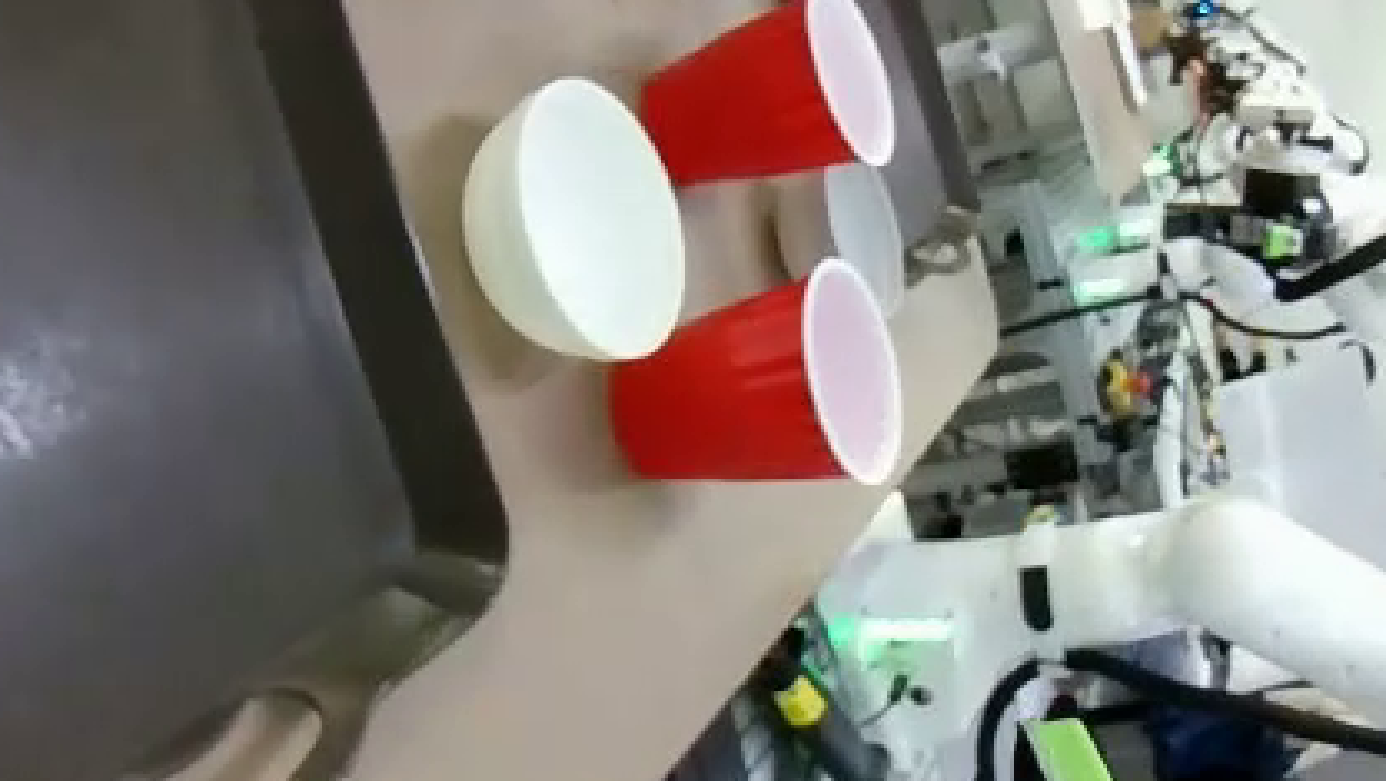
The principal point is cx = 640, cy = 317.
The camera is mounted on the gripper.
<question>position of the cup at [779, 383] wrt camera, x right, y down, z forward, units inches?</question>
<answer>(2.2, 1.0, 18.8)</answer>
